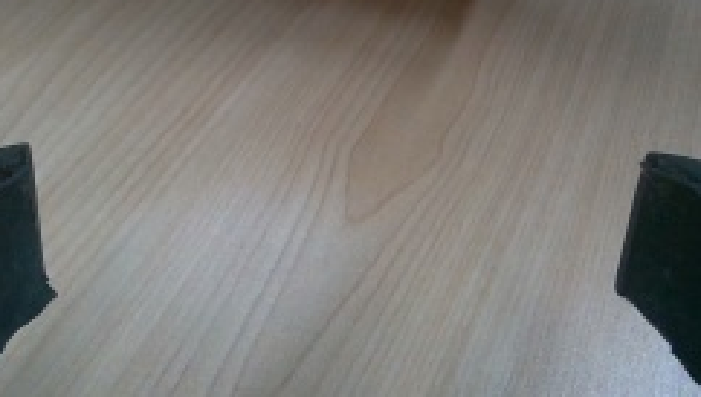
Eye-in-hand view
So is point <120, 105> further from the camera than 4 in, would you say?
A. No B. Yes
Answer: B
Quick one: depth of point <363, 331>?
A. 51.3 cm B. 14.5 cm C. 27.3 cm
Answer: B
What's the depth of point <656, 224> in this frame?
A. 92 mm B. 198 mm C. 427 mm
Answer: A
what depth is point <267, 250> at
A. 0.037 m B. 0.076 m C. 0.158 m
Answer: C
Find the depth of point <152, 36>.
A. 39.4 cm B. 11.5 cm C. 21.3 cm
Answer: C
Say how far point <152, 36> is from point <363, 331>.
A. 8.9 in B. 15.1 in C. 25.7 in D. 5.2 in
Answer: D
